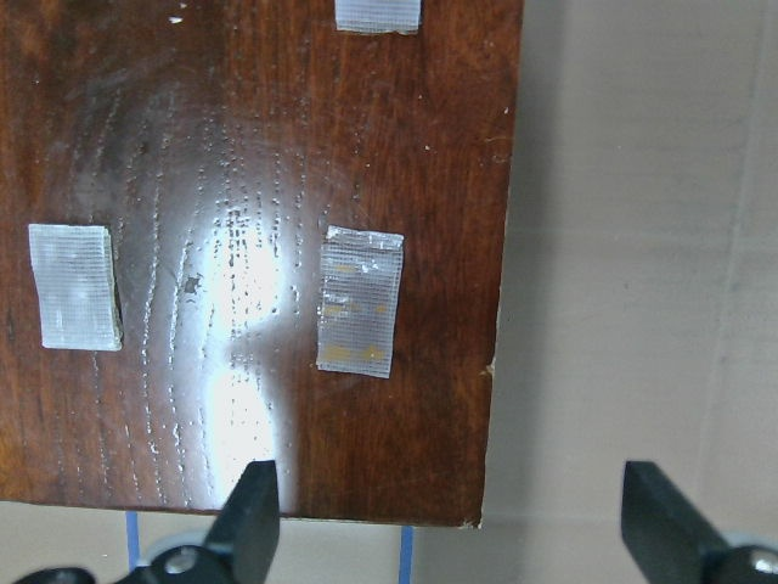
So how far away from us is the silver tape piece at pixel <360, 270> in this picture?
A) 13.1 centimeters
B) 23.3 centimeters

B

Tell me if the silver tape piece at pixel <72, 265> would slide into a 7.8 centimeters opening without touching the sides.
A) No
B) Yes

B

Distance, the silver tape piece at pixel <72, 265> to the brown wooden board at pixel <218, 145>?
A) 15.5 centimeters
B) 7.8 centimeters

B

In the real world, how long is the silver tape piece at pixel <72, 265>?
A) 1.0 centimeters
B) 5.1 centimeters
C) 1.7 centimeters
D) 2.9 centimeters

B

